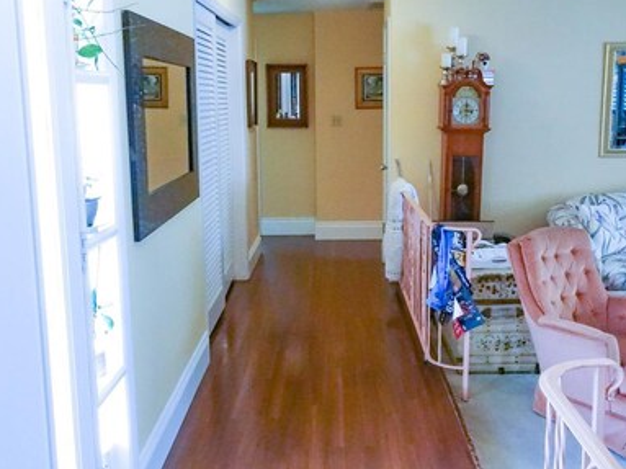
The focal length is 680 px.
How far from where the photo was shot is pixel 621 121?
16.4ft

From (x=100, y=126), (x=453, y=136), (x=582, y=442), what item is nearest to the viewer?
(x=582, y=442)

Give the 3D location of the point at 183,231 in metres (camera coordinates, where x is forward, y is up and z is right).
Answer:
(3.25, 0.02, -0.61)

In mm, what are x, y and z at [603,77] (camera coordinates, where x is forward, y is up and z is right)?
(4958, 1183, 2195)

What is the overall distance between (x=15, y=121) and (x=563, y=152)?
14.4 feet

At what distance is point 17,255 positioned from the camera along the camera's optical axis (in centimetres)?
162

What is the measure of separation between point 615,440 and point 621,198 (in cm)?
251

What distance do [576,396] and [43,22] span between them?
99.3 inches

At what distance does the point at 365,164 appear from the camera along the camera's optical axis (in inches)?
272

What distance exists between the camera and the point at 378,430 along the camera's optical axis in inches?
119

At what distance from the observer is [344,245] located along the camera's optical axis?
678 centimetres

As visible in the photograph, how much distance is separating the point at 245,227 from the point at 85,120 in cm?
335

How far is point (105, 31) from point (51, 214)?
0.69 metres

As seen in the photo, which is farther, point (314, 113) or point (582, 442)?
point (314, 113)

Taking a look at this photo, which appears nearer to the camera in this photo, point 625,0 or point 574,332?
point 574,332

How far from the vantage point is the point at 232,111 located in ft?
16.9

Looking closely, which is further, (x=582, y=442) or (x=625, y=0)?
(x=625, y=0)

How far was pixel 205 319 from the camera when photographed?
3.83 m

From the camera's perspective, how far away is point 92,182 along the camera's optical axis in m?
2.15

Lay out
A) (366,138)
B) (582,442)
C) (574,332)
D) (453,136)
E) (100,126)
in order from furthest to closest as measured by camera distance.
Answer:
1. (366,138)
2. (453,136)
3. (574,332)
4. (100,126)
5. (582,442)

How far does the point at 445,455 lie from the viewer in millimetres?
2804

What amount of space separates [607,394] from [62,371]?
184 centimetres

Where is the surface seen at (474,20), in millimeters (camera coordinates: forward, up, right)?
(4955, 1602, 1211)
